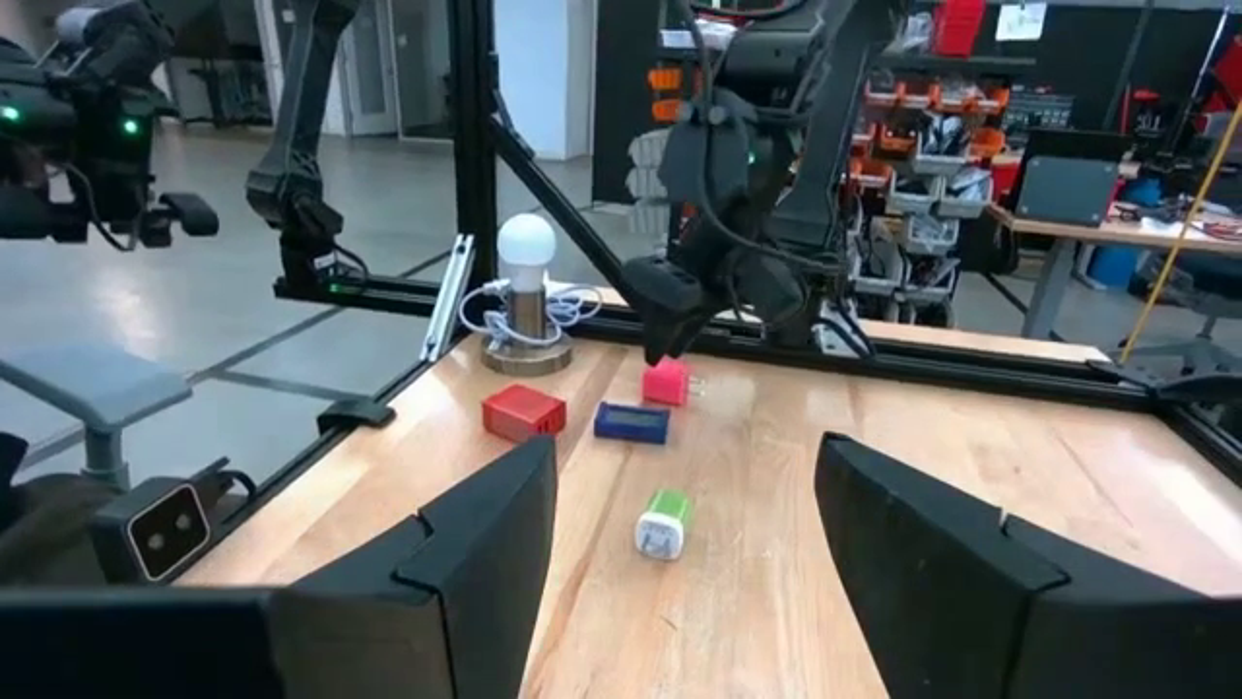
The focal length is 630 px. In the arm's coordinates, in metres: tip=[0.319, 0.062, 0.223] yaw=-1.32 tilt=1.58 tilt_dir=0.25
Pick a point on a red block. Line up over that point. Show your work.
Red block: at (524, 414)
Going straight down, the gripper lands: below the picture
Error right in the picture ~ -0.083 m
Error up in the picture ~ 0.367 m
Picture right, in the arm's axes = (cos(yaw), sin(yaw)) = (cos(-1.32), sin(-1.32)) = (0.248, -0.969)
Picture up, in the arm's axes = (-sin(yaw), cos(yaw)) = (0.969, 0.248)
Move = error right * picture right + error up * picture up = -0.083 * (0.248, -0.969) + 0.367 * (0.969, 0.248) = (0.335, 0.171) m
New position = tip + move = (0.319, 0.062) + (0.335, 0.171) = (0.654, 0.233) m
Length of the move = sqrt(0.335**2 + 0.171**2) = 0.376 m
Lined up to begin with (within 0.02 m)? 0.376 >= 0.02, so no
